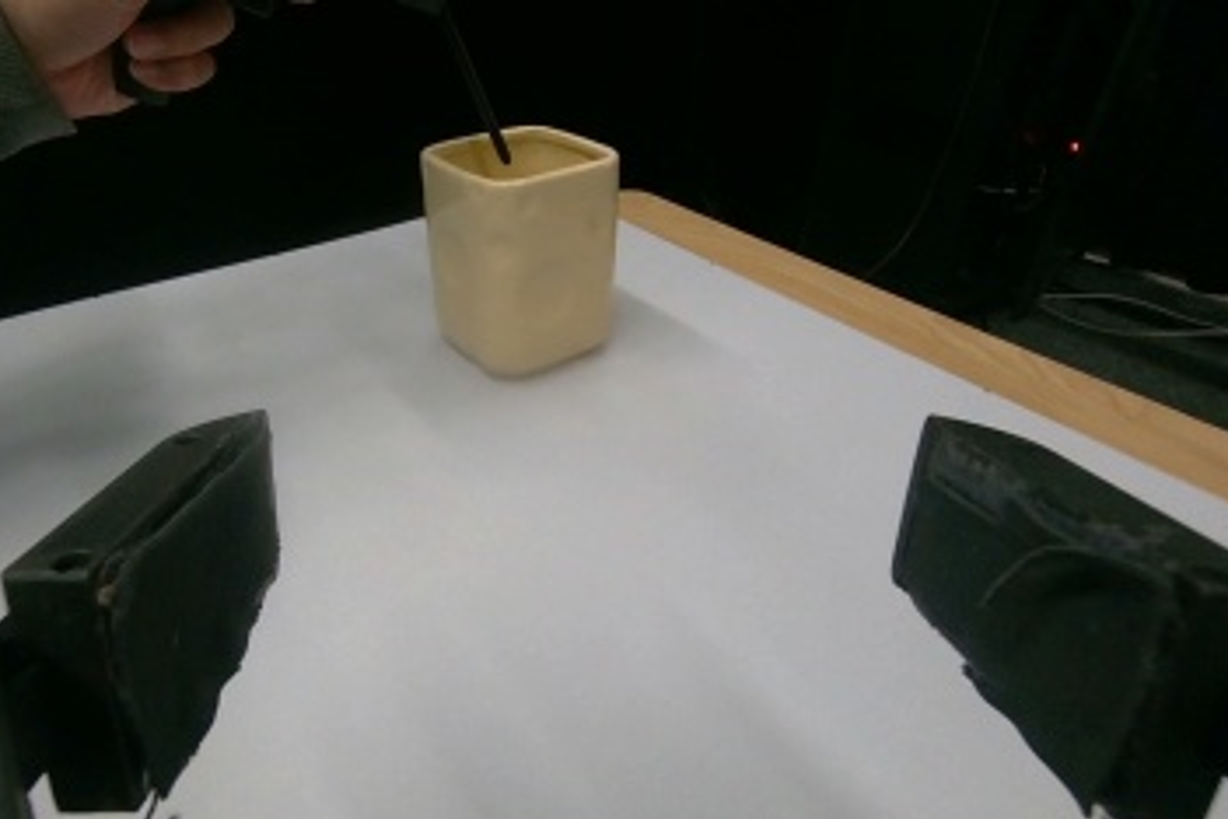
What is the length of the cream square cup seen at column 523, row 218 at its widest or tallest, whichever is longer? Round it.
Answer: About 14 cm.
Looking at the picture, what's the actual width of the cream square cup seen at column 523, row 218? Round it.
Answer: 10 cm
